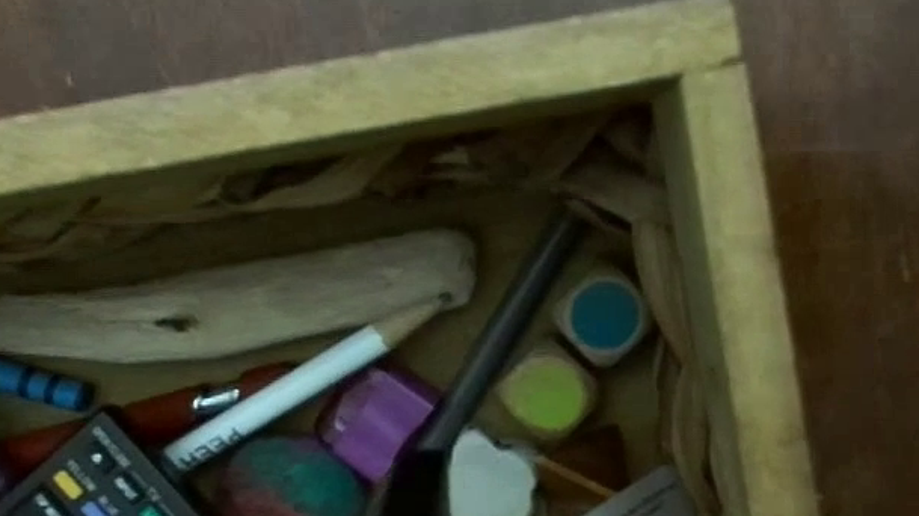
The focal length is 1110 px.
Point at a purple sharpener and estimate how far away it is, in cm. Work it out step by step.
Location: (385, 402)
Edges: (344, 460), (403, 376)
Size in pixels = sqrt((403 - 344)**2 + (460 - 376)**2) = 103 px
Actual size ~ 2.6 cm
Depth = focal length * actual size / size in pixels = 1110 * 2.6 / 103 = 28.0 cm
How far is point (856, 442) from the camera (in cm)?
28.9
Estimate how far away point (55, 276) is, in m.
0.28
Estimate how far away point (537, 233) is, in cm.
28.0
